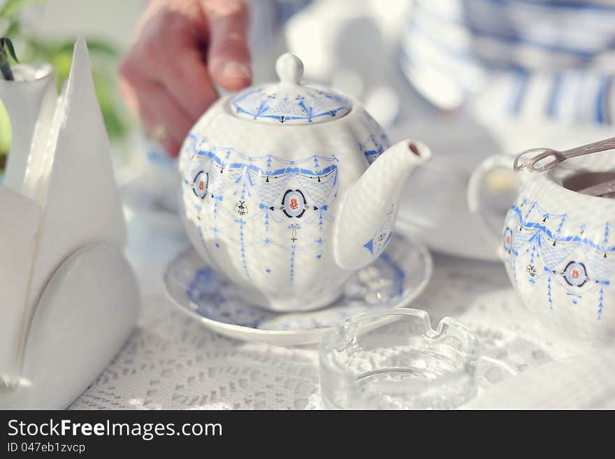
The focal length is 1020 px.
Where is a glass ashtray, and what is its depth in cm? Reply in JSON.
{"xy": [398, 362], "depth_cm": 55.4}
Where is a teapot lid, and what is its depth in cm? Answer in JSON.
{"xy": [289, 99], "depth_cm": 57.6}
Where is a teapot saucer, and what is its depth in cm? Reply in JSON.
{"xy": [300, 326], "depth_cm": 60.3}
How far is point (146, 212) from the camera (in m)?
0.730
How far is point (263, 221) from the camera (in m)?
0.555
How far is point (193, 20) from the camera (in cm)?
71.1
